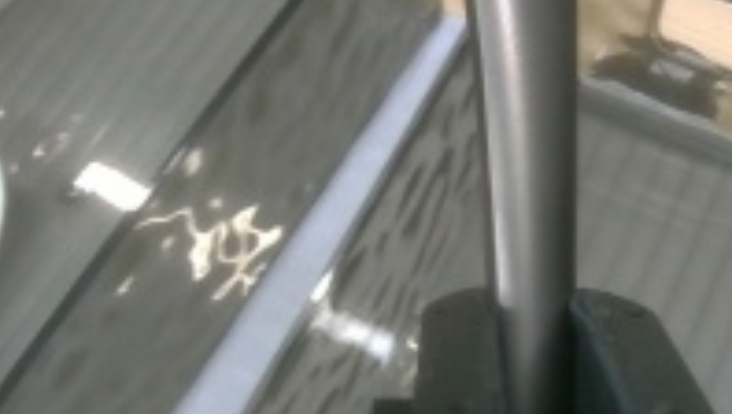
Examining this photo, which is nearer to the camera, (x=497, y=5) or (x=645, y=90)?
(x=497, y=5)

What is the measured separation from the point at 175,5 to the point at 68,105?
5.3cm

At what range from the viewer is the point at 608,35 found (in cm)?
25.1

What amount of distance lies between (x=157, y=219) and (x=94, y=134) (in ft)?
0.362

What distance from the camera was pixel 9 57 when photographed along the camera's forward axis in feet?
1.044

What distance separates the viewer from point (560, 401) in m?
0.083

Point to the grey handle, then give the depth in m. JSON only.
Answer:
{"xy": [519, 94], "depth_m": 0.085}

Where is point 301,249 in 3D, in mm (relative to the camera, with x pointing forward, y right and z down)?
(266, -20, 14)

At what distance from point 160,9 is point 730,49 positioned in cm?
20.2

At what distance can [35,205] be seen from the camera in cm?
28.9

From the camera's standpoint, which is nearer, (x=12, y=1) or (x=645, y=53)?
(x=645, y=53)

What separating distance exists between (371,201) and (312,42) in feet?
0.207

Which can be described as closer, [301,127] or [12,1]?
[301,127]

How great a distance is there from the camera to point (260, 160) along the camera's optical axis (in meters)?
0.231

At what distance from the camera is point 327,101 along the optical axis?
0.820 ft

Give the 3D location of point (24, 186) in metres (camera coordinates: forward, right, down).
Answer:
(0.293, -0.116, -0.006)

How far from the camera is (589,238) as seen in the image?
0.250 metres

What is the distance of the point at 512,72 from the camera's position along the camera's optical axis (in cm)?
8.6
